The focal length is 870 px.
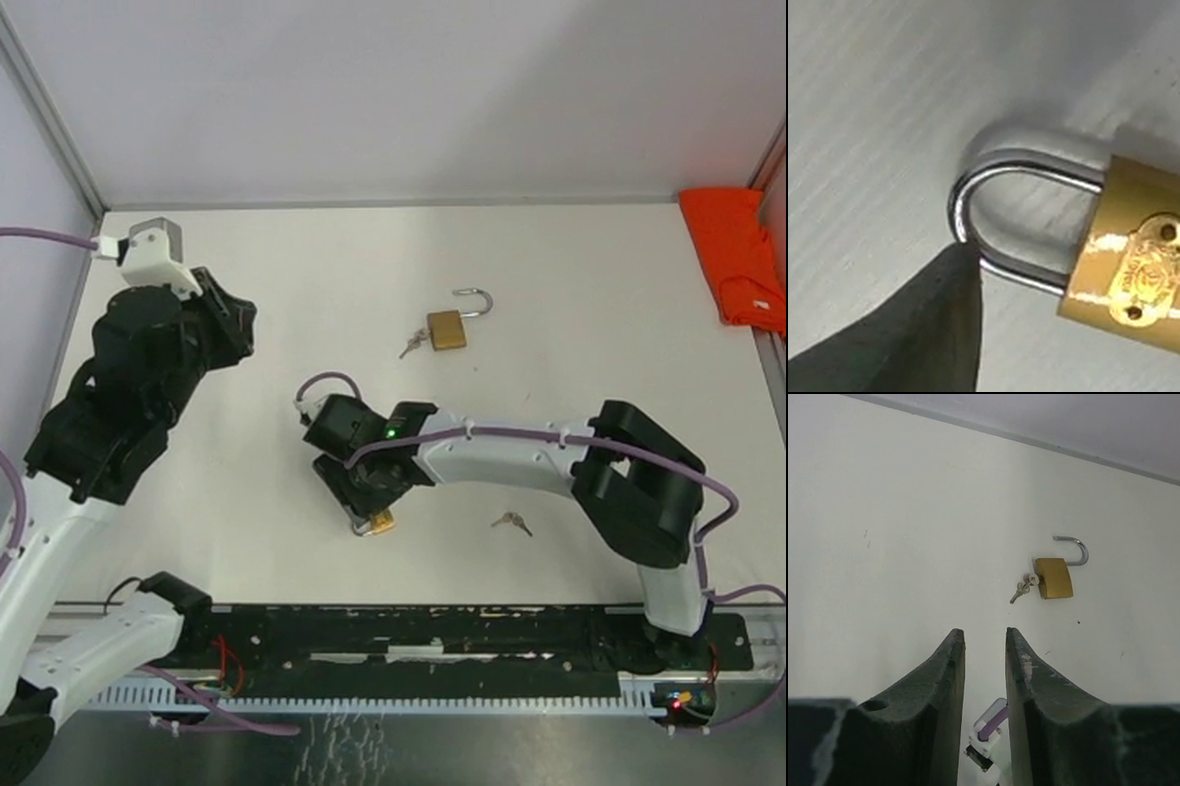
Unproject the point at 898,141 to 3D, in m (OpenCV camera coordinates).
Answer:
(-0.016, -0.011, 0.176)

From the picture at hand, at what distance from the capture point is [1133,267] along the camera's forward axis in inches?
6.62

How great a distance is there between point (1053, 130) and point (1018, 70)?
0.54 inches

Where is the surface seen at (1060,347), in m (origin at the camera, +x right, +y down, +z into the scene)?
(0.018, 0.034, 0.195)

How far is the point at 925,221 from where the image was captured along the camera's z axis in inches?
7.29

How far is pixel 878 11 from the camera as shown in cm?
16.2

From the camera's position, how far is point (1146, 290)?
170 mm

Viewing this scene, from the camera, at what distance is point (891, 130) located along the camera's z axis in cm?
17.6

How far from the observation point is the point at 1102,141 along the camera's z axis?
0.17m

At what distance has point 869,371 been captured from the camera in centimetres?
9.2

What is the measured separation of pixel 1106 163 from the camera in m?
0.17

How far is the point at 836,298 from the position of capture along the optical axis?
0.20 m

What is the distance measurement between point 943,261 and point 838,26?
58 mm

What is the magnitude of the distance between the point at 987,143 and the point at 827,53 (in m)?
0.04

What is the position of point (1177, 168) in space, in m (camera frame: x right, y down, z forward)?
(0.038, -0.005, 0.165)
